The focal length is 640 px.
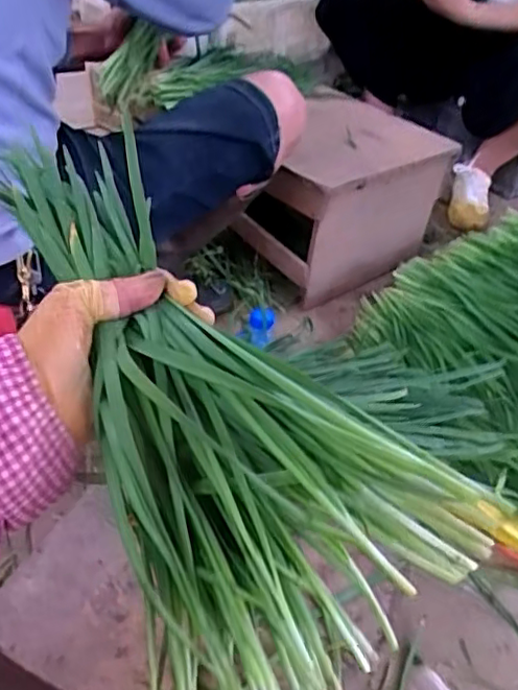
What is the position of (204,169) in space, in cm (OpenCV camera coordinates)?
(-7.3, -22.7, 85.7)

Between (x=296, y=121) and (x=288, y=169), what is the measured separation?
125 millimetres

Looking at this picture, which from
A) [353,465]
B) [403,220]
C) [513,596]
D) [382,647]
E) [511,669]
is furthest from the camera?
[403,220]

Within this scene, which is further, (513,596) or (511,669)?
(513,596)

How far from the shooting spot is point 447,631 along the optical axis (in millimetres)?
747

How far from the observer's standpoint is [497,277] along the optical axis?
1.152 metres

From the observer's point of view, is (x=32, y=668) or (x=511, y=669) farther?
(x=511, y=669)

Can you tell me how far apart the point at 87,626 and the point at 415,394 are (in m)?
0.418

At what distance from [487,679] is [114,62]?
1.008 m

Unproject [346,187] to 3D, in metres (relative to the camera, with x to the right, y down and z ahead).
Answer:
(0.142, -0.258, 1.096)

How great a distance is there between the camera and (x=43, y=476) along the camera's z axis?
319mm

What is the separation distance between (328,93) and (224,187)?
2.086 feet

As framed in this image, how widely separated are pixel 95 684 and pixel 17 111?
605 mm

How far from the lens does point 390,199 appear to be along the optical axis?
1.209m

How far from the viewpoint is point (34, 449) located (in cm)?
31.0

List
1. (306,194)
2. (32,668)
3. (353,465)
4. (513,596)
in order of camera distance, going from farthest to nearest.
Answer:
(306,194) > (513,596) > (32,668) > (353,465)

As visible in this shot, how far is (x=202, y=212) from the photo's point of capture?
923 mm

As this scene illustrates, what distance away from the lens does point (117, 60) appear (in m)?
1.039

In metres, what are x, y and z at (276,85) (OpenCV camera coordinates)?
(0.021, -0.343, 0.886)

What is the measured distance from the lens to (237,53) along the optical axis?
149.0cm

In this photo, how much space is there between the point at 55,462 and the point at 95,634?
22.3cm

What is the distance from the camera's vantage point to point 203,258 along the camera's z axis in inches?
47.91
